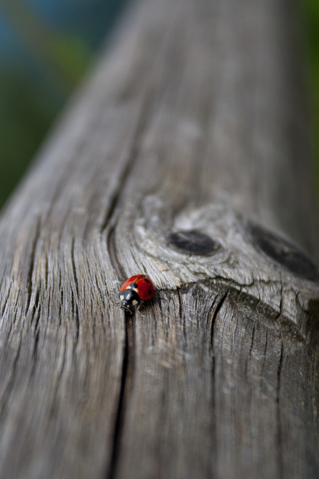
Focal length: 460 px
Q: The knot in wood seen at <192, 242>: how long?
A: Maybe 11 mm.
Q: How far into the scene is the knot in wood seen at <192, 242>, counting from the camera?
A: 94 mm or so.
Q: I'd like the distance from the camera to the ladybug.
A: I'd estimate 73 mm.
Q: Find the distance between the ladybug seen at <136, 292> and the knot in wood seen at <192, 242>.
A: I'd say 24 mm.
